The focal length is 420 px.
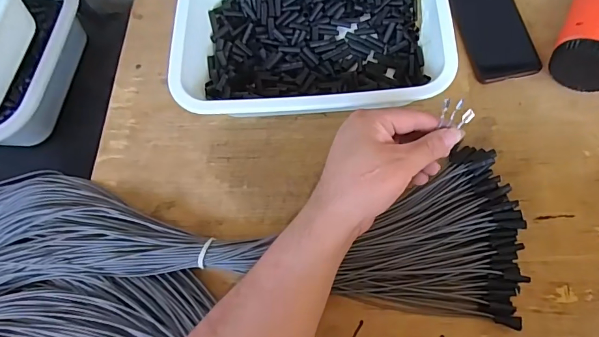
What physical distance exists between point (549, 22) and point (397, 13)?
0.19m

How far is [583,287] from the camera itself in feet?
1.23

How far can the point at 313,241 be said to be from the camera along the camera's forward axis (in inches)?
12.46

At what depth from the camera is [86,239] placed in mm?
448

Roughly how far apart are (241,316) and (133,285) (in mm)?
164

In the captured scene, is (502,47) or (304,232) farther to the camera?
(502,47)

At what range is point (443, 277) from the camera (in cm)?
38.5

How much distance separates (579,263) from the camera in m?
0.38

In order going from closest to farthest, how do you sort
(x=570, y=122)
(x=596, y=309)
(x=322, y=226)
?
(x=322, y=226)
(x=596, y=309)
(x=570, y=122)

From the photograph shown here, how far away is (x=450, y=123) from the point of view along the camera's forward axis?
13.37 inches

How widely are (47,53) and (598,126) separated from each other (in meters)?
0.64

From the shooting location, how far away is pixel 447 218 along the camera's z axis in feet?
1.30

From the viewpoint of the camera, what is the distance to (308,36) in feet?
1.64

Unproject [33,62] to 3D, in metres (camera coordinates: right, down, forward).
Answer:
(-0.307, -0.125, 0.534)

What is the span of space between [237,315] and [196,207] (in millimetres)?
175

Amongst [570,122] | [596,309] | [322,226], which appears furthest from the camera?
[570,122]

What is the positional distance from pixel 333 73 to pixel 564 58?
0.25 metres

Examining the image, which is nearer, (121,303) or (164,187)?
(121,303)

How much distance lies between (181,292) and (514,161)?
0.37 meters

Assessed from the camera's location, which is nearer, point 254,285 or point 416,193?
point 254,285

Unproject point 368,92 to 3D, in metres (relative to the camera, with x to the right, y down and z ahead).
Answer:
(0.073, -0.081, 0.430)

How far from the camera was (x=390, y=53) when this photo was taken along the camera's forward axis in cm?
47.9

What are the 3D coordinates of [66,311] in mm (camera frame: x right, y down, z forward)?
(-213, 132, 429)
